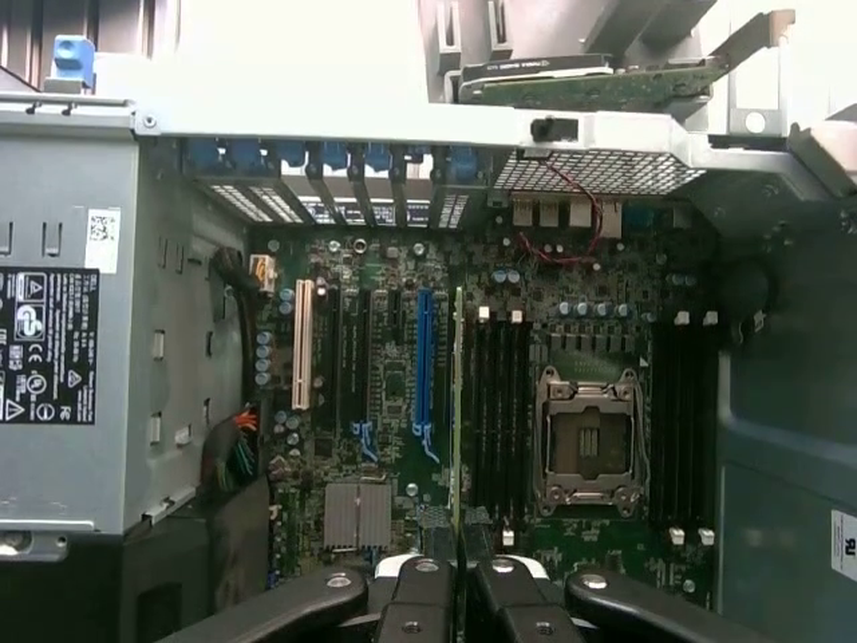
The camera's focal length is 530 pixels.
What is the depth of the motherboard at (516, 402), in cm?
36.5
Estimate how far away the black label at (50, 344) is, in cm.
21.7
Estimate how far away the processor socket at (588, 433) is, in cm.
36.4
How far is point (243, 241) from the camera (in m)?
0.352
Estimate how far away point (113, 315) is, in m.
0.217
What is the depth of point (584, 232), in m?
0.368
